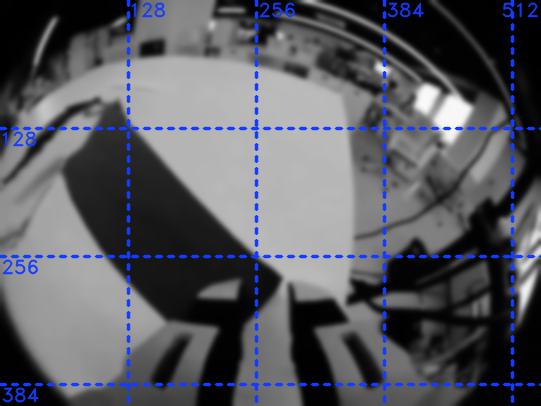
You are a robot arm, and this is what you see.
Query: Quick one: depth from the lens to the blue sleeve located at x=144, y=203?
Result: approximately 143 millimetres
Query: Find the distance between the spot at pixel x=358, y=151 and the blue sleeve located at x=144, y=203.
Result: approximately 2394 millimetres
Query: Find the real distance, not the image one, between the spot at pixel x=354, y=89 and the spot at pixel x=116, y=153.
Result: approximately 2203 millimetres
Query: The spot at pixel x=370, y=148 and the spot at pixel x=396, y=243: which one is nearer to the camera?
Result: the spot at pixel x=396, y=243
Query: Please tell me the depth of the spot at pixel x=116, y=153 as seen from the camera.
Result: approximately 170 millimetres
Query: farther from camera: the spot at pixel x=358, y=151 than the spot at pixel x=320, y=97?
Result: yes
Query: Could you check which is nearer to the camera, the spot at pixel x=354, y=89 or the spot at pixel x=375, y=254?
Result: the spot at pixel x=375, y=254
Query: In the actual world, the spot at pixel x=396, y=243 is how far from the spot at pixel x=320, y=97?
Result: approximately 1406 millimetres
